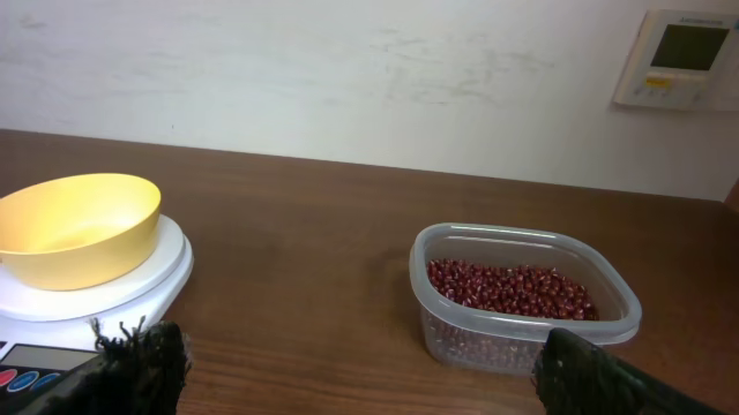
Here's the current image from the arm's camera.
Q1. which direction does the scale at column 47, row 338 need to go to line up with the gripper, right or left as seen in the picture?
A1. right

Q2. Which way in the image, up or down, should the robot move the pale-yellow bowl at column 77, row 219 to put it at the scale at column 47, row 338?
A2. down

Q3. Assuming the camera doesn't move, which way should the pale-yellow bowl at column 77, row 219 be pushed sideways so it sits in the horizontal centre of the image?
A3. right

